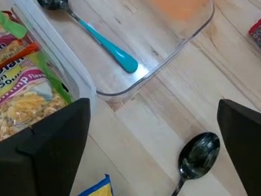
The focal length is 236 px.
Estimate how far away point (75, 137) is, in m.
0.087
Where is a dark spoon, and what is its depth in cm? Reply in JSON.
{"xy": [198, 154], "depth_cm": 28.5}
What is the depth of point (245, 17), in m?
0.382
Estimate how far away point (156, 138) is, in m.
0.315
